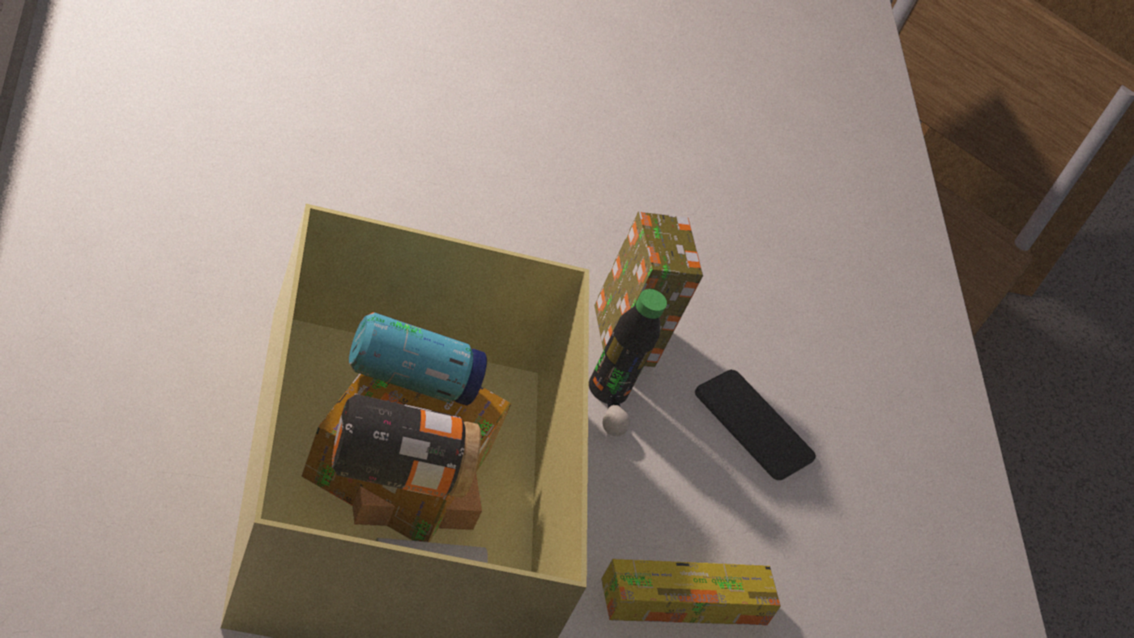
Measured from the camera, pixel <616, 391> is 2.03 metres away.
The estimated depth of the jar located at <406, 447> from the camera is 1.72 metres.
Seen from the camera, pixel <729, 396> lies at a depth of 2.10 metres.
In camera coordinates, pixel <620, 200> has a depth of 2.28 metres.
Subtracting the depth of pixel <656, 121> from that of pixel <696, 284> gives -0.40 metres.
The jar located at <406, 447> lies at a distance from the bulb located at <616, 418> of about 0.35 metres.
